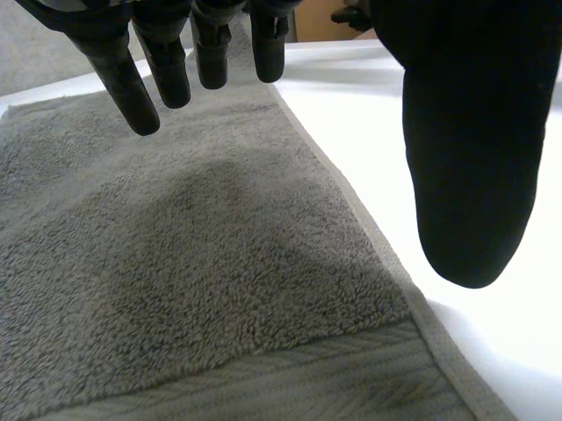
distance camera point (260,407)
8.7 centimeters

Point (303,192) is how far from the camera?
16.9 centimeters

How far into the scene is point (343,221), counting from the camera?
14.8 centimeters

